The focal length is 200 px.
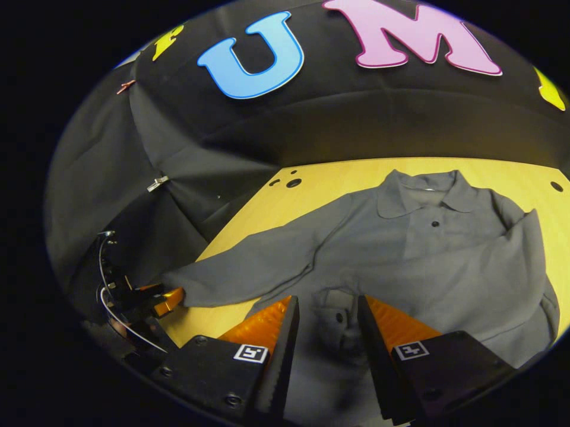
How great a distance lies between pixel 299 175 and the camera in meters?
0.66

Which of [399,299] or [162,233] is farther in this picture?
[162,233]

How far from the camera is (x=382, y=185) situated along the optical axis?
405 mm

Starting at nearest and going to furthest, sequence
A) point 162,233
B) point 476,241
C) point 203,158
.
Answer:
1. point 476,241
2. point 203,158
3. point 162,233

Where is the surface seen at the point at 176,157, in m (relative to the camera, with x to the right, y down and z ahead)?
(-0.432, -0.242, 0.627)

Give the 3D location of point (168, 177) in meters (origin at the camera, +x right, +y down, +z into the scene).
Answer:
(-0.470, -0.163, 0.646)

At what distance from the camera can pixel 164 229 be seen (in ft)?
2.67

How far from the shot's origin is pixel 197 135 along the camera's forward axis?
0.63 m

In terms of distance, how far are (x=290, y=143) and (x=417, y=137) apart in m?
0.39

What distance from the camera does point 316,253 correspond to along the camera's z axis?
1.142 feet

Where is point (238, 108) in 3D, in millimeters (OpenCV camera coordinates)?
(-160, -361, 492)

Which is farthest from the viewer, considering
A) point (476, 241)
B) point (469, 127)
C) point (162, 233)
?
point (162, 233)

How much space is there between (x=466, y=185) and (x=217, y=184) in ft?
2.68

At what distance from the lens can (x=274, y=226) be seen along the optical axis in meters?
0.48

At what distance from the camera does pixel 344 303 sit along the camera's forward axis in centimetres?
22.2

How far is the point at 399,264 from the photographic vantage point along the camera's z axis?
243 millimetres

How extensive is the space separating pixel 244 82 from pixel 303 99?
177 millimetres

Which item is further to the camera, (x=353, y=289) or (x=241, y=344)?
(x=353, y=289)

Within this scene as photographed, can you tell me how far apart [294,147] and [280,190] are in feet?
0.56

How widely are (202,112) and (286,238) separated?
1.836ft

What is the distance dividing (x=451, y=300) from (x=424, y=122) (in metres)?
0.46

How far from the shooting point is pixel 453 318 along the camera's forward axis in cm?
12.7
